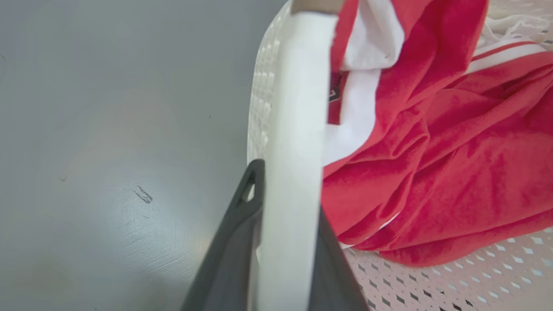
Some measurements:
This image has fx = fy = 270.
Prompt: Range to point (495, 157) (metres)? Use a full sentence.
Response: The distance from the camera to point (495, 157) is 0.189 metres.

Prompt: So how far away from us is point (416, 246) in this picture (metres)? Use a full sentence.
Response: The camera depth at point (416, 246) is 0.205 metres.

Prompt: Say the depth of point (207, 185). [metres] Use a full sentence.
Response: The z-distance from the camera to point (207, 185) is 0.211 metres.

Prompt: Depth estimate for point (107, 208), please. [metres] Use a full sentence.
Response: The depth of point (107, 208) is 0.195 metres.

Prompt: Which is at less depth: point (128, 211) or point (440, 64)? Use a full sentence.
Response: Checking point (128, 211) against point (440, 64), the one with less depth is point (440, 64).

